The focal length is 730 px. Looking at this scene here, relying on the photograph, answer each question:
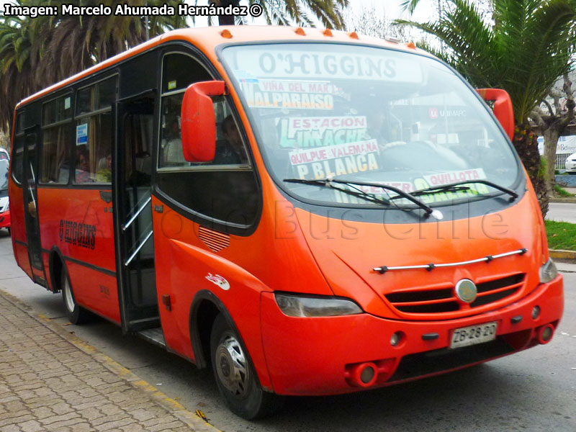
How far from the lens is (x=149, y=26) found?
70.5 feet

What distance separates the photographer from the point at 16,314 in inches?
321

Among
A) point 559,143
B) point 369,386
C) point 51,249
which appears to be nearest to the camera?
point 369,386

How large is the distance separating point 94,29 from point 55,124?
16606mm

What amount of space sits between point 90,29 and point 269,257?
20.5 m

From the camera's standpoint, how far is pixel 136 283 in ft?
19.9

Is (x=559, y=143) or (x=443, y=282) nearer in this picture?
(x=443, y=282)

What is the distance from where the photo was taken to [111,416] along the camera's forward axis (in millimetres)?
4480

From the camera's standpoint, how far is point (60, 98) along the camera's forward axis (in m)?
7.80

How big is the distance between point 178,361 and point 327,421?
2037 mm

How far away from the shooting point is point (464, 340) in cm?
402

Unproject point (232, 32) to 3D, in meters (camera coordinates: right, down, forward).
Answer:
(-0.37, -1.23, 4.88)

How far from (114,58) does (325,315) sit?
143 inches

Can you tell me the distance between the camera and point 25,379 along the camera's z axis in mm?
5391

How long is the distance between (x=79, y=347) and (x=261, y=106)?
120 inches

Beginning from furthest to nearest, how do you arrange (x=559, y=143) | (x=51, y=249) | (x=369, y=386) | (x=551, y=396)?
(x=559, y=143), (x=51, y=249), (x=551, y=396), (x=369, y=386)

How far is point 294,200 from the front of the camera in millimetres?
4090

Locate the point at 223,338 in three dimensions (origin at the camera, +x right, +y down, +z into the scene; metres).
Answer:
(-0.40, 0.75, 4.51)

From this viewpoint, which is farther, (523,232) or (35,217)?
(35,217)

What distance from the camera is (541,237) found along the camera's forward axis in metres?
4.53

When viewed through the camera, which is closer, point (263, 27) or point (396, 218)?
point (396, 218)

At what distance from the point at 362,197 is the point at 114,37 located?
20.2m

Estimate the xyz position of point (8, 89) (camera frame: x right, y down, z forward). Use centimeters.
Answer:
(-1247, -563, 3262)
